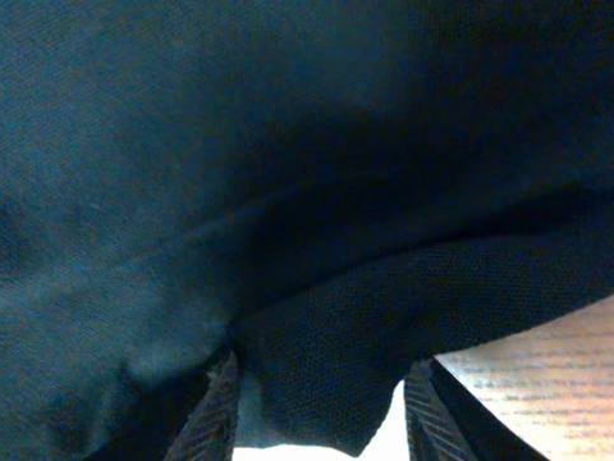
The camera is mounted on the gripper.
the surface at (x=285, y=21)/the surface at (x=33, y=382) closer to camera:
the surface at (x=285, y=21)
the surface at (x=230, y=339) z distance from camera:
10.9 cm
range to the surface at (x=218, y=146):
9.9 cm
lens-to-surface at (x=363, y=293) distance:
9.9 cm
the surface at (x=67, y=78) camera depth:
9.6 cm
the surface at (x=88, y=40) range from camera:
9.3 cm
